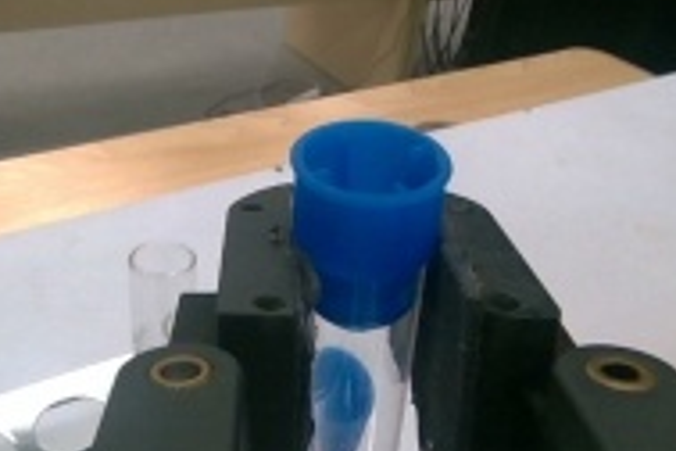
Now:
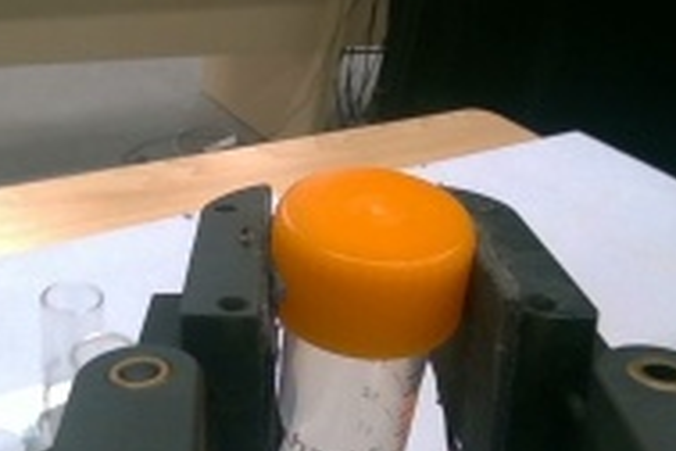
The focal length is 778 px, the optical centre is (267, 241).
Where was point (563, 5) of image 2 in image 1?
out of view
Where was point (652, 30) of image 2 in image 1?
out of view
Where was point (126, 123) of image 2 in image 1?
[209, 78]
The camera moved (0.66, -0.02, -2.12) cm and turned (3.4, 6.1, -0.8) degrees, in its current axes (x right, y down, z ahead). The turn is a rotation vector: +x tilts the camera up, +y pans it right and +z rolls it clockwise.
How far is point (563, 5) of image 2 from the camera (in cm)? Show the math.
Same point in image 1: out of view, so can't triangulate
Estimated depth ~ 139.3 cm
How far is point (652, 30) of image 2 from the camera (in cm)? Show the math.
Same point in image 1: out of view, so can't triangulate
Estimated depth ~ 125.7 cm
